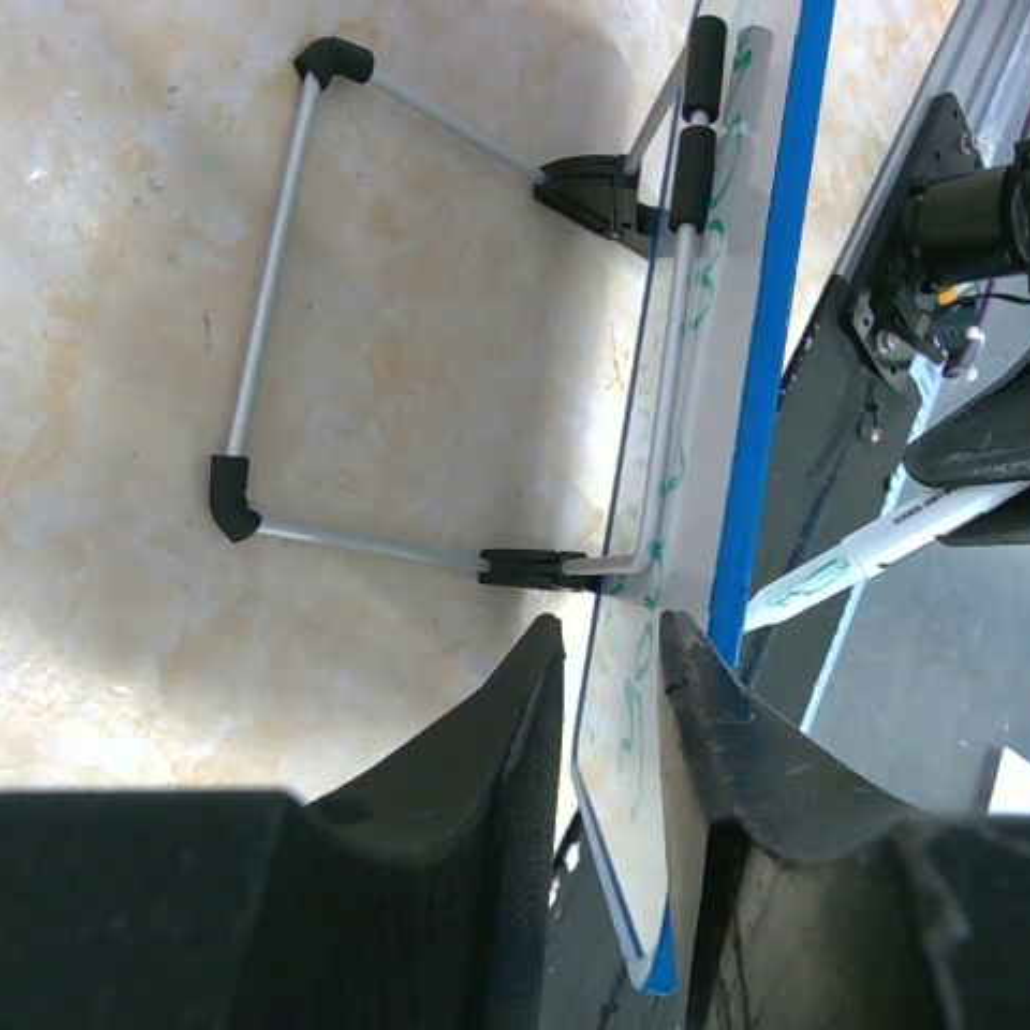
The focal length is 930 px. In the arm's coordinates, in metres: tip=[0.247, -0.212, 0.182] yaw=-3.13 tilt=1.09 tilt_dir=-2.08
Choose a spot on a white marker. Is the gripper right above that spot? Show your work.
White marker: pixel (947, 509)
Going straight down, the gripper lands at: (212, 583)
Gap right in the image ~ 0.076 m
Gap up in the image ~ 0.020 m
Image right, in the arm's axes = (cos(yaw), sin(yaw)) = (cos(-3.13), sin(-3.13)) = (-1.000, -0.012)
Image up, in the arm's axes = (-sin(yaw), cos(yaw)) = (0.012, -1.000)
Move = gap right * image right + gap up * image up = 0.076 * (-1.000, -0.012) + 0.020 * (0.012, -1.000) = (-0.076, -0.021) m
Goal = tip + move = (0.247, -0.212) + (-0.076, -0.021) = (0.171, -0.233) m
Distance to move = sqrt((-0.076)**2 + (-0.021)**2) = 0.079 m
Lined up (within 0.02 m)? 0.079 >= 0.02, so no
